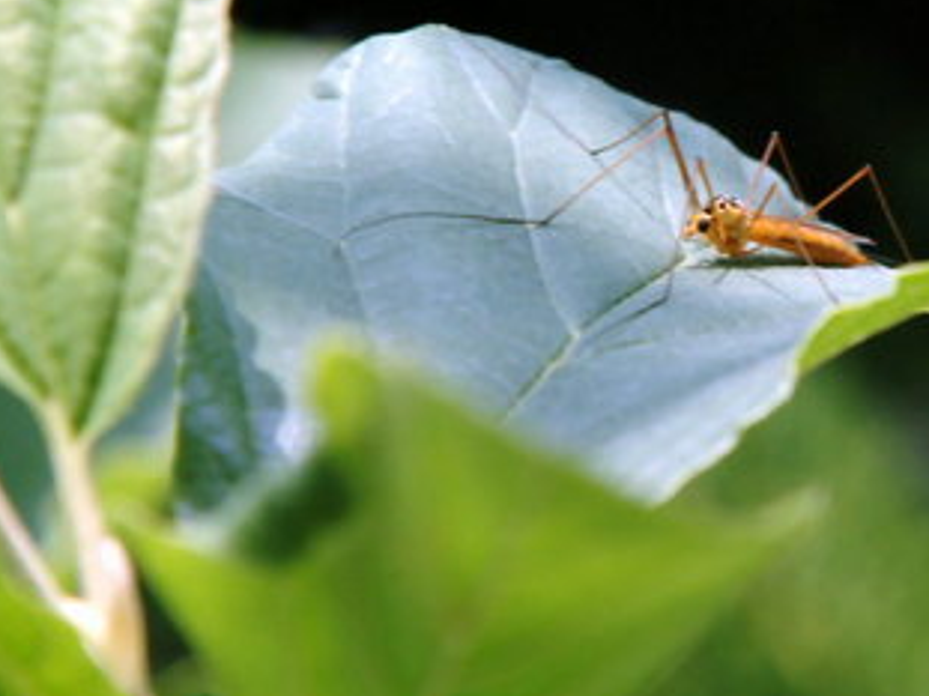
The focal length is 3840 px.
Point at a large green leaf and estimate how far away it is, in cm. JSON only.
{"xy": [572, 261], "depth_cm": 23.1}
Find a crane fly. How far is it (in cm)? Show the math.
Pixel: (751, 216)
Edge pixels: (604, 165), (906, 249)
Size in pixels = sqrt((906 - 604)^2 + (249 - 165)^2) = 313 px
True size ≈ 2.2 cm
Depth = focal length * true size / size in pixels = 3840 * 2.2 / 313 = 27.0 cm
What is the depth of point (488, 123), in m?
0.239
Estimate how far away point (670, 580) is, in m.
0.175
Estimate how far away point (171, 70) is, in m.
0.216
